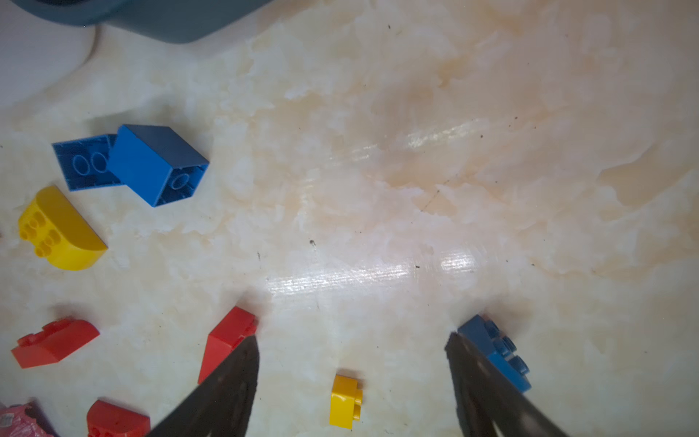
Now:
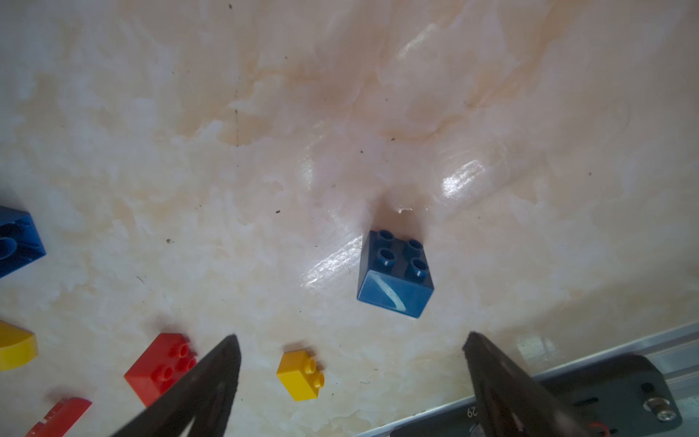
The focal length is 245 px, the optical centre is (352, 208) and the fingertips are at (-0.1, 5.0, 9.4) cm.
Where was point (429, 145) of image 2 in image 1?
[554, 280]
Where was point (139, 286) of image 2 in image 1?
[252, 260]
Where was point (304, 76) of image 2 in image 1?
[500, 198]
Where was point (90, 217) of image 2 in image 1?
[260, 192]
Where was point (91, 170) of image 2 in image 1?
[293, 164]
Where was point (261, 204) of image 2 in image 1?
[408, 255]
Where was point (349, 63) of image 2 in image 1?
[534, 207]
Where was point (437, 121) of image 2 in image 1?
[568, 269]
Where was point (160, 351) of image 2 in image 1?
[239, 323]
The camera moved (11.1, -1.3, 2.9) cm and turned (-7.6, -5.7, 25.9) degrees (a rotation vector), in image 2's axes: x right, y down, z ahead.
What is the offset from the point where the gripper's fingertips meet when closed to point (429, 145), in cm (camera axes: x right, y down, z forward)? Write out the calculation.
In image 1: (554, 280)
Lens distortion: small
With the camera's turn undone = (554, 280) rotated by (7.6, 5.7, -25.9) degrees = (602, 143)
Disparity in x = 602 - 429 = 173 px
Pixels from centre = 602 - 352 = 250 px
Depth = (focal length × move right - pixels from centre × move ahead) / disparity = (245 × 11.1 - 250 × 2.9) / 173 = (2719.5 - 725) / 173 = 1994.5 / 173 = 11.5 cm
Right of the camera ≈ 3.6 cm
Down from the camera ≈ -2.8 cm
From the fingertips = (right, down, depth) - fingertips = (3.6, -2.8, 11.5) - (-0.1, 5.0, 9.4) = (3.7, -7.8, 2.1) cm
If I closed now, would that point be between the fingertips? no
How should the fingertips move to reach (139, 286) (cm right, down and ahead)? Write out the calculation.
In image 1: (252, 260)
Lens distortion: small
With the camera's turn undone = (252, 260) rotated by (7.6, 5.7, -25.9) degrees = (305, 258)
Disparity in x = 305 - 139 = 166 px
Pixels from centre = 305 - 352 = -47 px
Depth = (focal length × move right - pixels from centre × move ahead) / disparity = (245 × 11.1 - (-47) × 2.9) / 166 = (2719.5 - (-136.3)) / 166 = 2855.8 / 166 = 17.2 cm
Right of the camera ≈ -15.0 cm
Down from the camera ≈ 5.1 cm
From the fingertips = (right, down, depth) - fingertips = (-15.0, 5.1, 17.2) - (-0.1, 5.0, 9.4) = (-14.9, 0.1, 7.8) cm
If I closed now, would that point be between the fingertips? no
